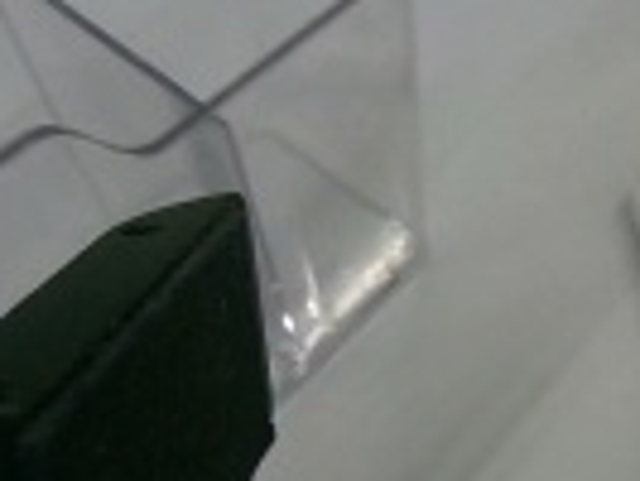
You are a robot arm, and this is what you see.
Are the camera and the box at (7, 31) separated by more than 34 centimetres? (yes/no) no
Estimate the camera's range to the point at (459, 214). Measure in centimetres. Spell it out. twenty-five centimetres
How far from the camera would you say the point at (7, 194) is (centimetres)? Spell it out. fourteen centimetres
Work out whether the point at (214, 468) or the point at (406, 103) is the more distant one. the point at (406, 103)
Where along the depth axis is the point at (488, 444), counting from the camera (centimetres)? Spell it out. twenty-one centimetres
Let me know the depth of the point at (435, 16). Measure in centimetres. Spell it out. twenty-eight centimetres
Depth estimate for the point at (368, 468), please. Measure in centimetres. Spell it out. twenty-one centimetres
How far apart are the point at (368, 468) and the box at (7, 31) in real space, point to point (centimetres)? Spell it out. ten centimetres
